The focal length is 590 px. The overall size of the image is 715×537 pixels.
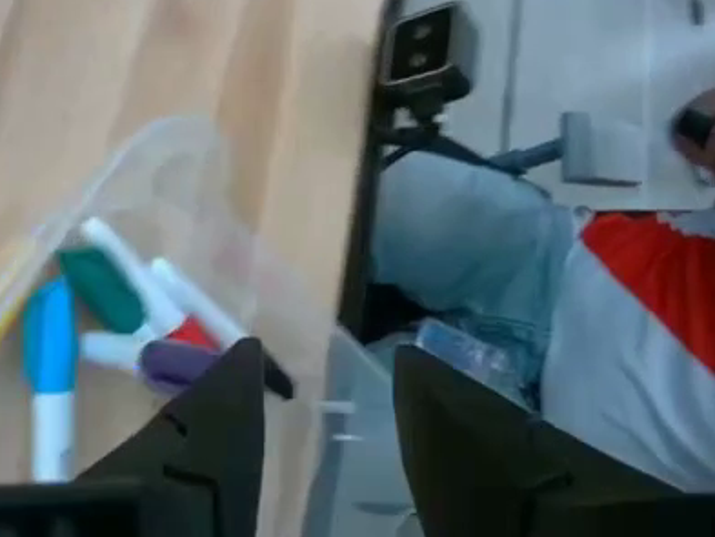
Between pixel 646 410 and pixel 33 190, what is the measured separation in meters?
0.642

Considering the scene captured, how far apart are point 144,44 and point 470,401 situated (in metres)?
0.208

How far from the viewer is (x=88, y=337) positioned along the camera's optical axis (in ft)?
0.635

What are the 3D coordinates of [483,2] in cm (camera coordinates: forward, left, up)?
(225.4, -45.8, 99.0)

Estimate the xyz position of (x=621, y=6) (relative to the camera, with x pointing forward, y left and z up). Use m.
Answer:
(3.493, -1.465, 1.475)

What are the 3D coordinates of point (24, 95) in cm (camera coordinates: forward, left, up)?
(18.9, 11.5, 6.0)

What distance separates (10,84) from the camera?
186 mm

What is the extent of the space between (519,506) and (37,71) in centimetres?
20.5

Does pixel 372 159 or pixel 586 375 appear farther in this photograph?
pixel 586 375

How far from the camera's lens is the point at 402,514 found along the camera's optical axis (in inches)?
9.98

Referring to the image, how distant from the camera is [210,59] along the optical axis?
25.4cm

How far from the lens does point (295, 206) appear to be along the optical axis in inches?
11.37

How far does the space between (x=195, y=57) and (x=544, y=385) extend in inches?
24.38

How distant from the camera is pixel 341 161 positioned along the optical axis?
31.8 centimetres

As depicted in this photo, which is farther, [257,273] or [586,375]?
[586,375]

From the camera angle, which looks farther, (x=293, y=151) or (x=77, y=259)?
(x=293, y=151)

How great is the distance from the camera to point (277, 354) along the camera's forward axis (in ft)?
0.897

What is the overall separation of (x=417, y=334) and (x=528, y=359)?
0.136 meters

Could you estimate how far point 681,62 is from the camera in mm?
4288

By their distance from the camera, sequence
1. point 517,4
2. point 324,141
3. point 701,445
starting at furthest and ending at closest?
point 517,4
point 701,445
point 324,141

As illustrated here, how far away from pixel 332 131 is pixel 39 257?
0.172 meters

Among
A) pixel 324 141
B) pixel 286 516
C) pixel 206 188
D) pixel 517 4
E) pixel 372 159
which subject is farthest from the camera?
pixel 517 4

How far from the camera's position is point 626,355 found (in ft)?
2.230
